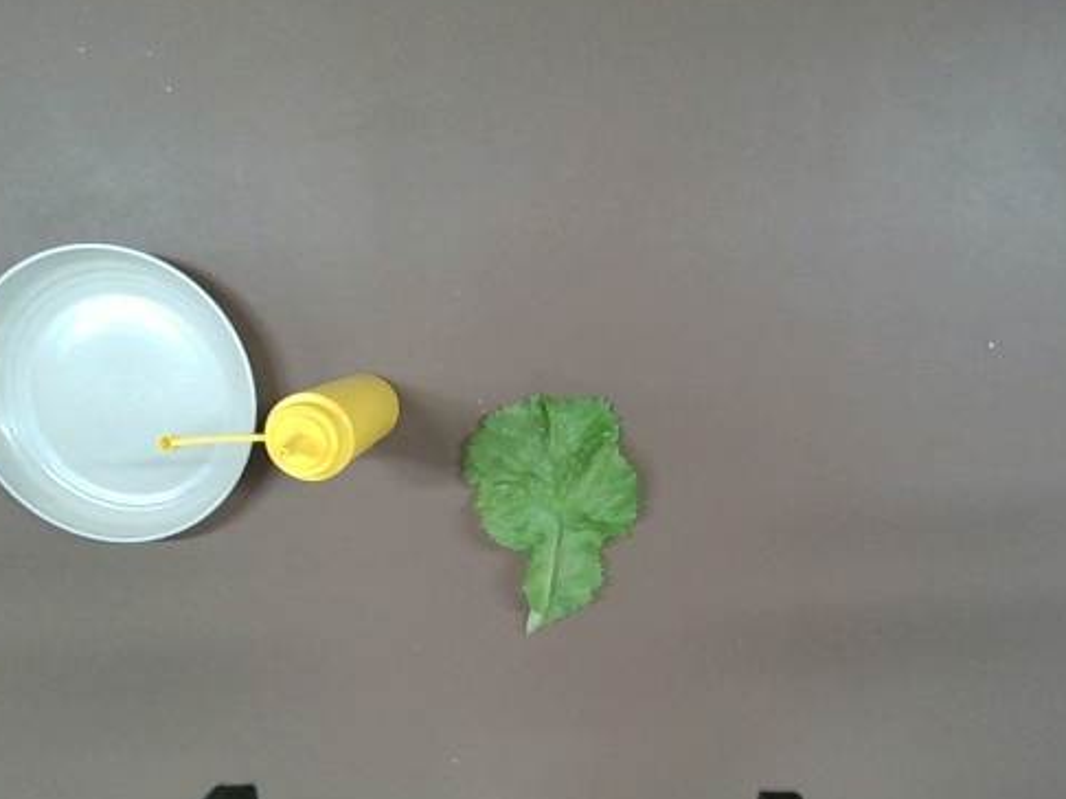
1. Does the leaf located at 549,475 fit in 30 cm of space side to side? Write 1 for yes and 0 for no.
1
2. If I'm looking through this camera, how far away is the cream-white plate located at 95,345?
57.2 cm
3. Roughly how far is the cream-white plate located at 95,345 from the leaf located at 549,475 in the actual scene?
32.1 cm
